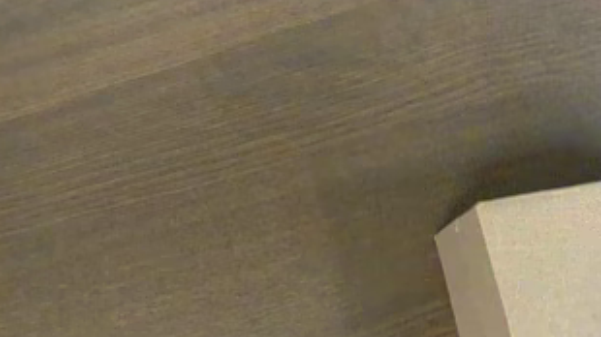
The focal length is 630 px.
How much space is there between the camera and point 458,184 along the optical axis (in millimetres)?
482

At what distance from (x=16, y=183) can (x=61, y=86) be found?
89 millimetres

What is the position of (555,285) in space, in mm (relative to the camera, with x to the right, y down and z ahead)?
(129, 61, 353)

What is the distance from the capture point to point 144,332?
440 millimetres

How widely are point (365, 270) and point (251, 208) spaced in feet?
0.305

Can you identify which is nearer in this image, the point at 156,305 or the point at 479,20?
the point at 156,305

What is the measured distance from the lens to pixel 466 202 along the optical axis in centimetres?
47.8

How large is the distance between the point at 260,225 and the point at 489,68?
20.8 centimetres

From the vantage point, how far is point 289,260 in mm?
460

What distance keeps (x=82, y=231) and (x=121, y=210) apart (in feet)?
0.112

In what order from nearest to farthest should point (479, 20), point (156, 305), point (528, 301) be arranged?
point (528, 301) → point (156, 305) → point (479, 20)

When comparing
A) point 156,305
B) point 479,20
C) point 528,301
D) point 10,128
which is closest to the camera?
point 528,301

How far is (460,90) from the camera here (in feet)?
1.653

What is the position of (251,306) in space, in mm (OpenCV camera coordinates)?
(-36, 99, 449)

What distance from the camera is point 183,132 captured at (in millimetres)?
487

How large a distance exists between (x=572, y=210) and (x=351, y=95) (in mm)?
185

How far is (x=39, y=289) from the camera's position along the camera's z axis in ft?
1.464

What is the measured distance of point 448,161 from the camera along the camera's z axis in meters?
0.486

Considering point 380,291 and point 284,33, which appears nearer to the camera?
point 380,291

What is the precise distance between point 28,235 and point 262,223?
182 mm

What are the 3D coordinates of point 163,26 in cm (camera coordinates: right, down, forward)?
(-11.4, -11.8, 51.5)

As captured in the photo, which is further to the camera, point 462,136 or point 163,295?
point 462,136

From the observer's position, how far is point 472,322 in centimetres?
41.0
